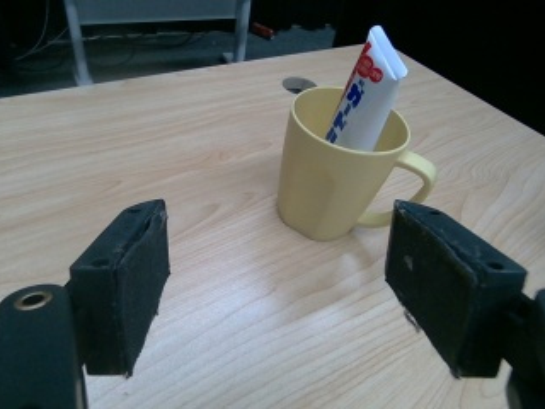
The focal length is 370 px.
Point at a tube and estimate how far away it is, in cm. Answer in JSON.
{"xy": [370, 84], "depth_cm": 21.6}
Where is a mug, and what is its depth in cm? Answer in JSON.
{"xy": [329, 179], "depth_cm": 25.9}
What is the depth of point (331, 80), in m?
0.522
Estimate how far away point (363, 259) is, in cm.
30.7
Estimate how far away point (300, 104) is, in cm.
28.7
